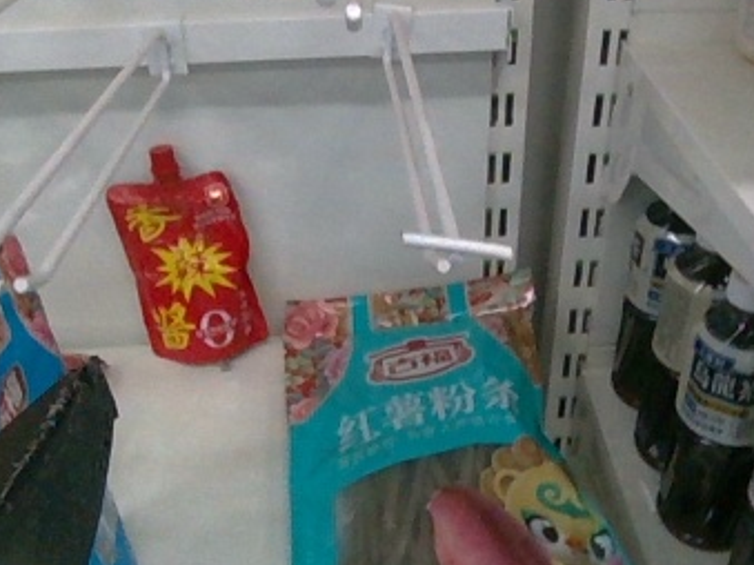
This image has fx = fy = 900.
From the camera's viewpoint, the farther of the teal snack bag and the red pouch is the red pouch.
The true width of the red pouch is 91 millimeters.
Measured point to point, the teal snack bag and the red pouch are 284 millimeters apart.
